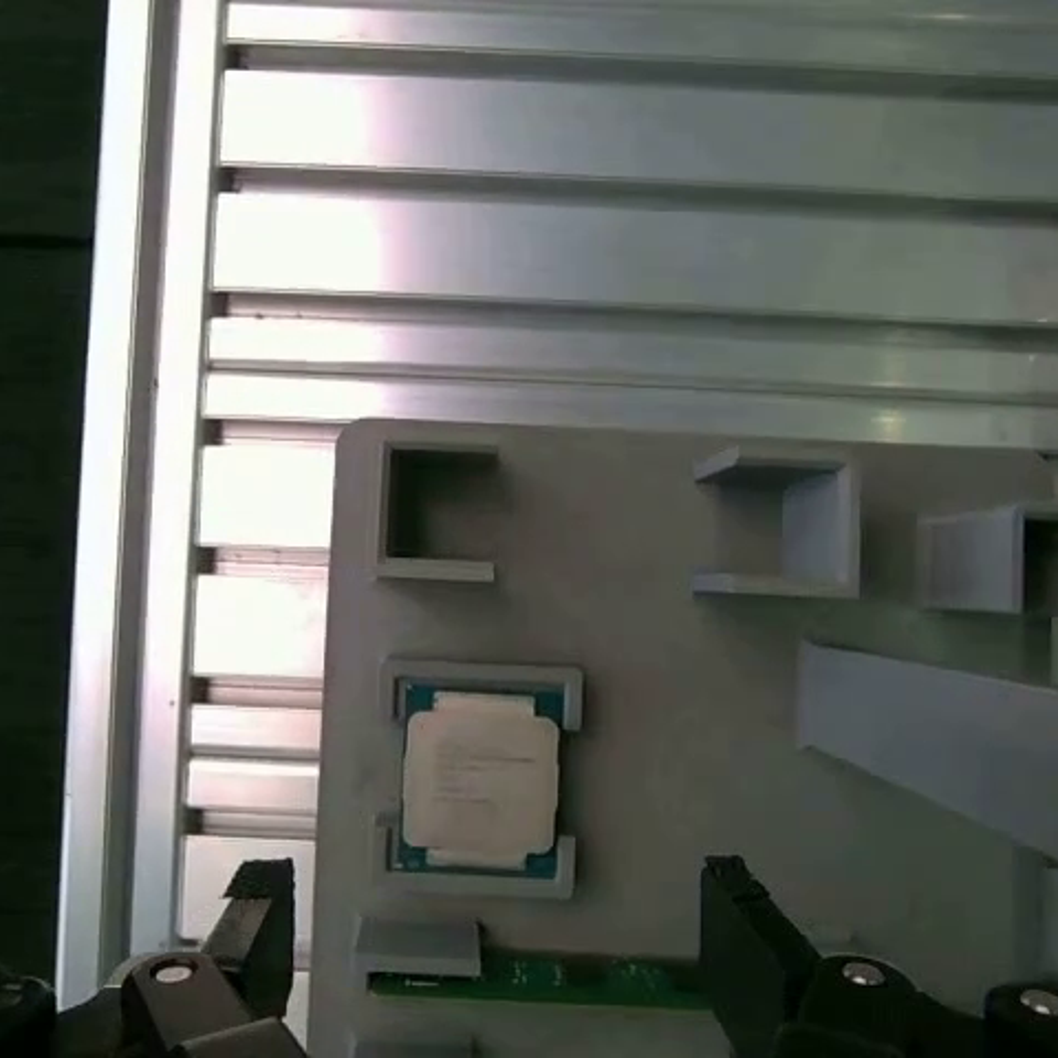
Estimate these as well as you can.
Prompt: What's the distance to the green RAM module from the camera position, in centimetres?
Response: The green RAM module sits about 24.4 centimetres away.

